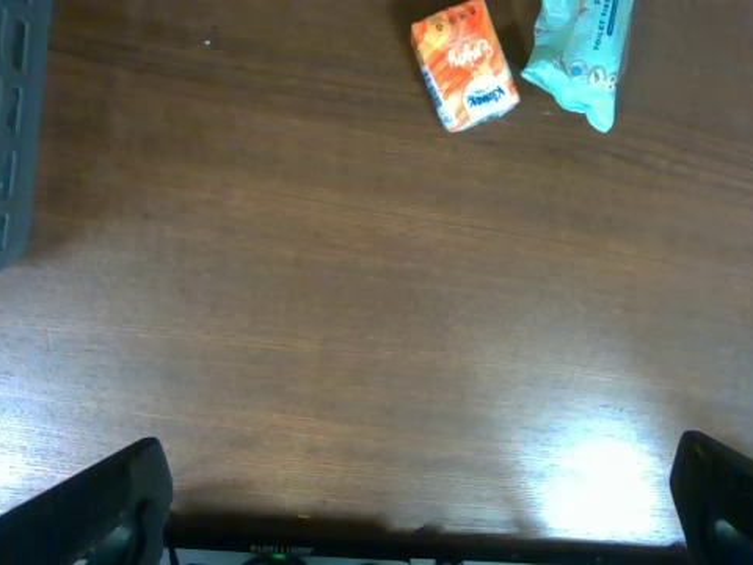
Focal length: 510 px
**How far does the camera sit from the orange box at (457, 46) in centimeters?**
34.1 centimeters

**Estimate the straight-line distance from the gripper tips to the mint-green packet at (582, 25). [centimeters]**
33.2 centimeters

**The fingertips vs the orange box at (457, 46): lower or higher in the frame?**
lower

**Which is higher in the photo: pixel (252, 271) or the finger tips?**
pixel (252, 271)

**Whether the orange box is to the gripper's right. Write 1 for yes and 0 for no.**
1

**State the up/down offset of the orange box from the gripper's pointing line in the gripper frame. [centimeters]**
6.5 centimeters up

